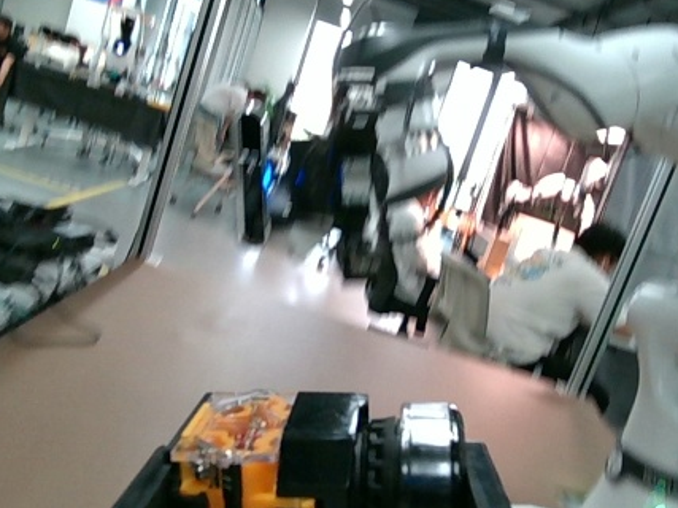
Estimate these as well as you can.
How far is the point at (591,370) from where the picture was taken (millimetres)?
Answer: Estimated at 1640mm.
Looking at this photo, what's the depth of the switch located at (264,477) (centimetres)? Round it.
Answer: That's 13cm.
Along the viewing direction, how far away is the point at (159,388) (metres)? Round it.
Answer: Looks like 0.99m.
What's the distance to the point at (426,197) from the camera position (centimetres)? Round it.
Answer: About 47cm.
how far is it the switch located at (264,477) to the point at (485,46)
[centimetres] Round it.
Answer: 51cm
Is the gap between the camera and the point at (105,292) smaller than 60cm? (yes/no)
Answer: no
